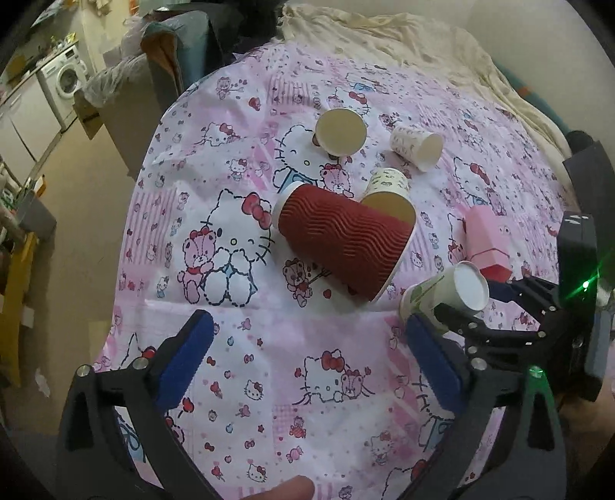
### Pixel (380, 238) — depth (metres)? Return JSON.
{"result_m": 0.190}

### Which is farther out, pixel (182, 270) or pixel (306, 450)? Return JSON.
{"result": "pixel (182, 270)"}

### Roughly how far is pixel (125, 330) from pixel (167, 74) in the actual scene (metres)? Return JSON.
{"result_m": 0.398}

### Taking depth into account, what's the distance between pixel (182, 270) and pixel (277, 434) (metres)? Return JSON.
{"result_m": 0.183}

### Is pixel (277, 434) at a shallower depth than pixel (167, 74)? Return JSON.
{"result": true}

### What's the camera's distance to pixel (125, 330) (metres)? Return JSON.
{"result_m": 0.196}

### How far does pixel (456, 285) lie from the point of view of this shot (metres)? Return JSON.
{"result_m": 0.174}

